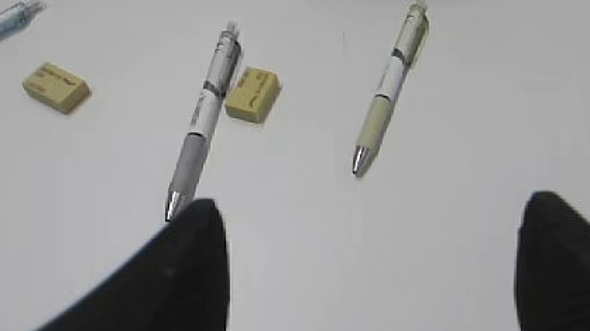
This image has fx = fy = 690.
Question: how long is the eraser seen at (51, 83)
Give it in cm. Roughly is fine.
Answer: Roughly 4 cm.

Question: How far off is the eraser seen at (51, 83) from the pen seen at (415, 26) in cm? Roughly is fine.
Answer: Roughly 23 cm.

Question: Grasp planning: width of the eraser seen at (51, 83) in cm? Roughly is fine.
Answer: Roughly 2 cm.

